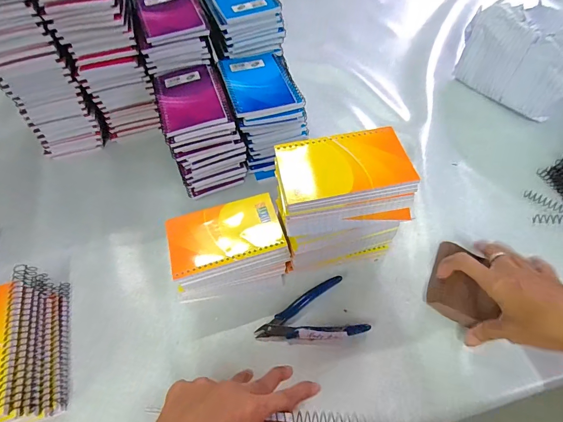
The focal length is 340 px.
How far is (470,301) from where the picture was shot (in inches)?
14.62

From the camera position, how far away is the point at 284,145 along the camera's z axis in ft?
1.203

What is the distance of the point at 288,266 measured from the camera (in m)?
0.429

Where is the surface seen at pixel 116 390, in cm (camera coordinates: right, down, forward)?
(-17.7, 19.3, 36.9)

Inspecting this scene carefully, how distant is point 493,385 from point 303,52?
0.684 meters

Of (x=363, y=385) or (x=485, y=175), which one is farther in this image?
(x=485, y=175)

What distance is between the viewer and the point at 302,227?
1.148 feet

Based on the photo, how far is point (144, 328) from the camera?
1.332 ft

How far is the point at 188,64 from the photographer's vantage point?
1.704 feet

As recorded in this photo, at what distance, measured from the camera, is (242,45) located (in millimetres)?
523

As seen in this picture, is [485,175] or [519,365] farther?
[485,175]

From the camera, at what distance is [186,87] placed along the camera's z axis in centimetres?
49.7

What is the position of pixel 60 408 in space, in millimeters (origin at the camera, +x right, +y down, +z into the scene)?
(-228, 205, 356)

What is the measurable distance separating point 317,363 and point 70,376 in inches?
10.74

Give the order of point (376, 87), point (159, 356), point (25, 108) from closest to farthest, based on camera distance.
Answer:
point (159, 356) → point (25, 108) → point (376, 87)

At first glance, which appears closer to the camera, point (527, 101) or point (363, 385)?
point (363, 385)

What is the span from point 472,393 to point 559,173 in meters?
0.342

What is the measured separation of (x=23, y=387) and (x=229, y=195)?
0.325 metres

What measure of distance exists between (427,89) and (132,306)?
61.0 cm

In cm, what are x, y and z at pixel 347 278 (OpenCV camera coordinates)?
(8.0, 8.2, 42.1)

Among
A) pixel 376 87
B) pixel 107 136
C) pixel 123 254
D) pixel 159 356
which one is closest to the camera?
pixel 159 356

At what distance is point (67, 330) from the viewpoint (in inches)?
16.13

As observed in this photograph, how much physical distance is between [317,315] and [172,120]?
0.310 meters
